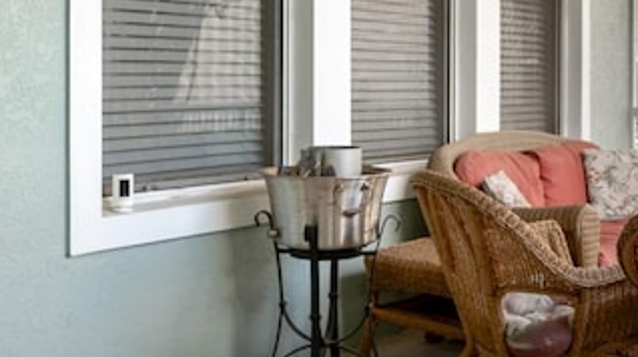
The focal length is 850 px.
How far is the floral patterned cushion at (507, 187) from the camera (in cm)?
365.2
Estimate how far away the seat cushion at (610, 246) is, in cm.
369.5
